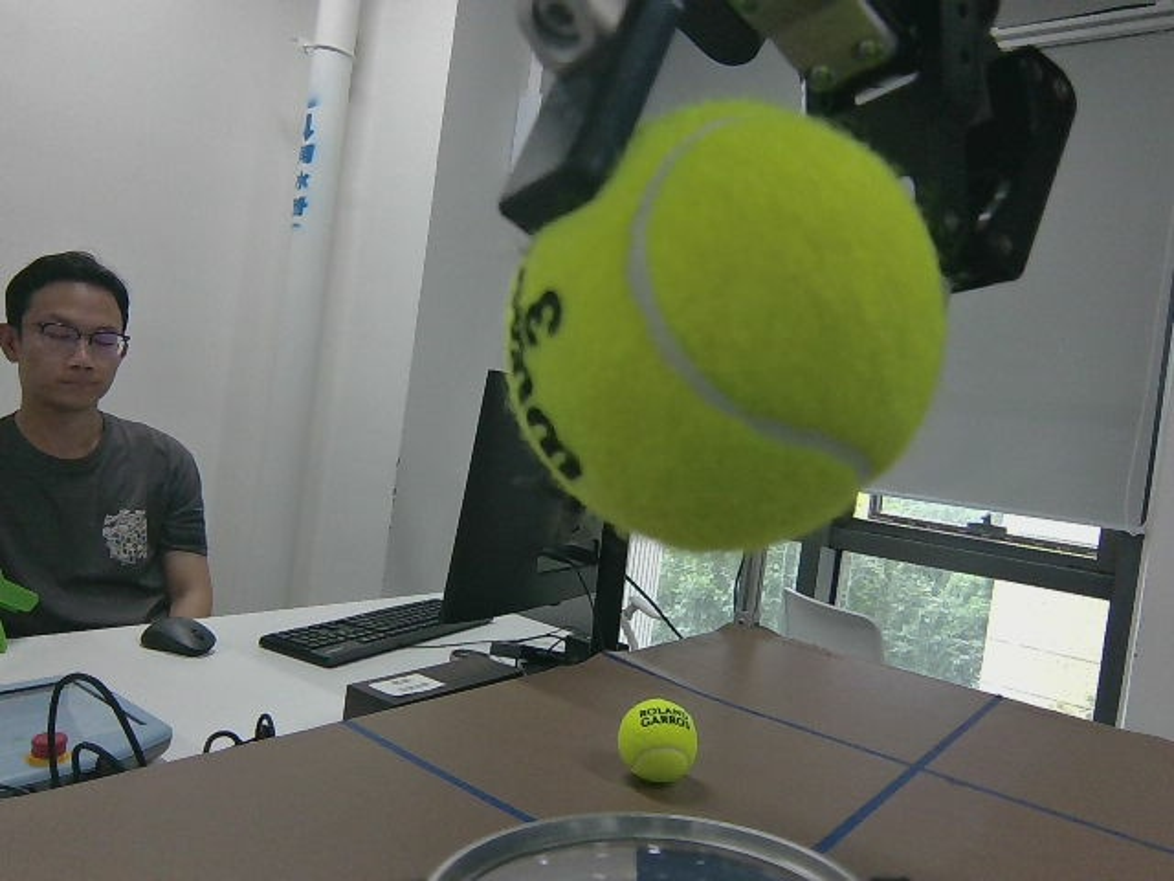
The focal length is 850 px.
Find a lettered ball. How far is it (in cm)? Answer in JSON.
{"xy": [727, 325], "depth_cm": 10.9}
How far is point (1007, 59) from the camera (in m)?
0.19
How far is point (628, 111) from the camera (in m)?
0.13
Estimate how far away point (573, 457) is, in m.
0.12
